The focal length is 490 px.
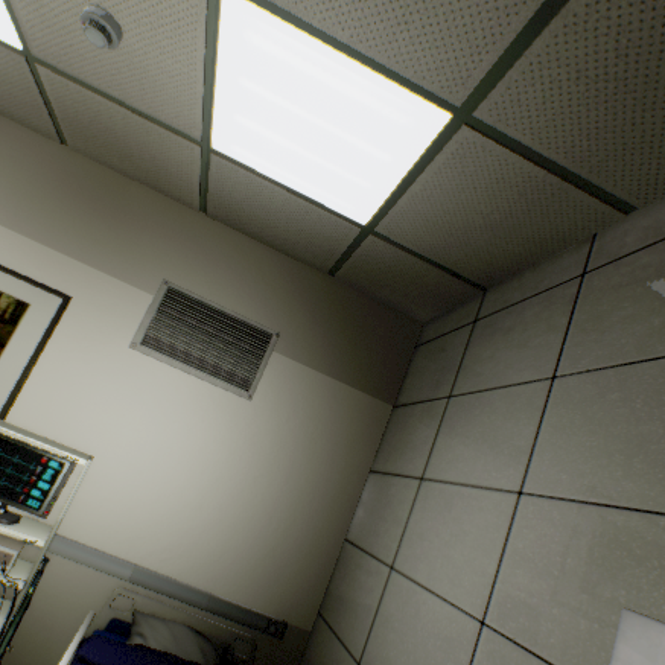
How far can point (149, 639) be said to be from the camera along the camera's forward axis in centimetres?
247

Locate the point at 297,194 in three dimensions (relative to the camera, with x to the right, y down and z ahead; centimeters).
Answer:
(-21, -77, 282)

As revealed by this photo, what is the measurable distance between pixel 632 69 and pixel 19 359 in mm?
3264

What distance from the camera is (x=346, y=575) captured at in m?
2.93

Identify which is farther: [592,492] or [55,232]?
[55,232]

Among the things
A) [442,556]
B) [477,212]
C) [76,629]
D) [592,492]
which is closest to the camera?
[592,492]

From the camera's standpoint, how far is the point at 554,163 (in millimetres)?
2009

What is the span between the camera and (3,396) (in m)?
2.82

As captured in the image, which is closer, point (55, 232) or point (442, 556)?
point (442, 556)

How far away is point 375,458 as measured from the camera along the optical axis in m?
3.39

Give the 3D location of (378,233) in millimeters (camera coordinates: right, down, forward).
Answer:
(252, -559, 2895)

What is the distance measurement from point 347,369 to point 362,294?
0.58m

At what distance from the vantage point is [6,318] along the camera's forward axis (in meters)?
2.92

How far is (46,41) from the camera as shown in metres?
2.38

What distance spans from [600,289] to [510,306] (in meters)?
0.62

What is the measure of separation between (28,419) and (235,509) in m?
1.41

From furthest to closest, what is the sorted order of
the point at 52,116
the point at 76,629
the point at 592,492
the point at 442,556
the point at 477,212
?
the point at 52,116 → the point at 76,629 → the point at 477,212 → the point at 442,556 → the point at 592,492

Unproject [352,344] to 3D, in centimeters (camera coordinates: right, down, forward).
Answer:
(13, 10, 355)

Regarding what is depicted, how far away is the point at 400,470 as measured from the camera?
9.56 feet

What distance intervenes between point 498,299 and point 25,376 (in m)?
2.85

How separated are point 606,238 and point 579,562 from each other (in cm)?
133

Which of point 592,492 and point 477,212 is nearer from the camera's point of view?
point 592,492

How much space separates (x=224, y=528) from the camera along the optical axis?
9.90ft
